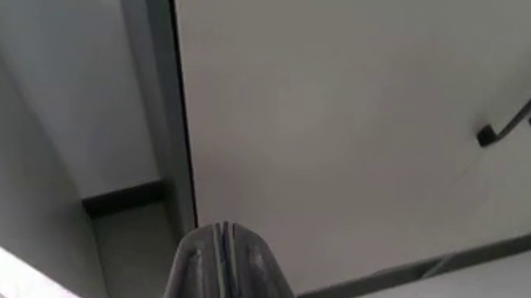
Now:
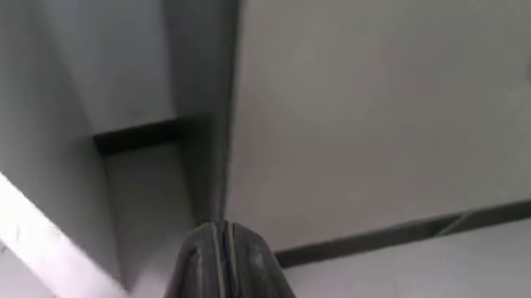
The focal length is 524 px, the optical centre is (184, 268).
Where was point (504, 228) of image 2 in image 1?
[488, 266]
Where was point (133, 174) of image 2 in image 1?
[122, 234]
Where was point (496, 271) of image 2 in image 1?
out of view
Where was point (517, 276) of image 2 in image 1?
out of view
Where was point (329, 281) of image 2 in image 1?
out of view
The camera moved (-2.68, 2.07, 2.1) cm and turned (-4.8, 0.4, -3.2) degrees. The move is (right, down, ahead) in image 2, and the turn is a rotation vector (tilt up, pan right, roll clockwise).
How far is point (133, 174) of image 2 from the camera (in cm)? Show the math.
Same point in image 1: (122, 234)
Lens distortion: small
Corrected for the turn = (122, 234) rotated by (4.8, -0.4, 3.2) degrees = (121, 186)
Parallax in x = 121 − 133 = -12 px
Pixels from centre = 121 − 184 = -63 px
Depth = (focal length × move right − pixels from centre × move ahead) / parallax = (524 × (-2.68) − (-63) × 2.1) / (-12) = (-1404.32 − (-132.3)) / (-12) = -1272.02 / (-12) = 106.0 cm
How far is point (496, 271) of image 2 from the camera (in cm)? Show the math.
Same point in image 1: out of view, so can't triangulate
Depth by eye ≈ 100.2 cm
